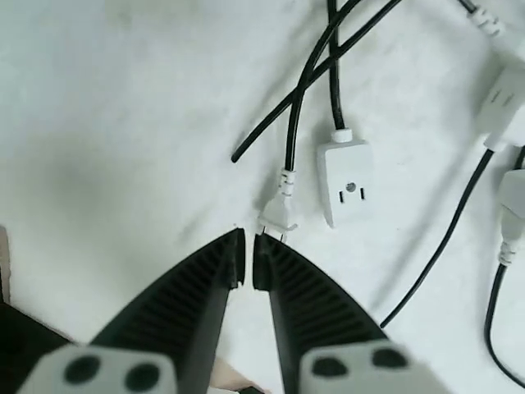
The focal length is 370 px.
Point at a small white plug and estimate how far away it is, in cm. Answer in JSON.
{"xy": [513, 185], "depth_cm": 22.0}
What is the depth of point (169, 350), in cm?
8.2
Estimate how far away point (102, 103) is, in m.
0.212
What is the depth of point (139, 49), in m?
0.203
